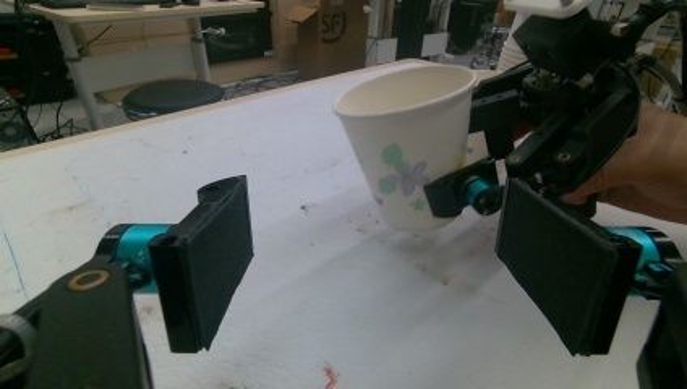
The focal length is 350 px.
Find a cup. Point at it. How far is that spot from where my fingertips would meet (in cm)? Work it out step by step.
Where the fingertips would meet: pixel (373, 217), depth ≈ 11.4 cm
Cup: pixel (402, 112), depth ≈ 17.6 cm
Forward = object depth − fingertip depth = 17.6 − 11.4 = 6.2 cm
Right of the fingertips ≈ 2.0 cm
Down from the fingertips ≈ -4.8 cm
Distance = √(forward² + right² + down²) = √(6.2² + 2.0² + (-4.8)²) = 8.1 cm
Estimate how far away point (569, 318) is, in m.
0.077
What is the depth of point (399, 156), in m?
0.190
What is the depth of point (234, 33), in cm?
251.1
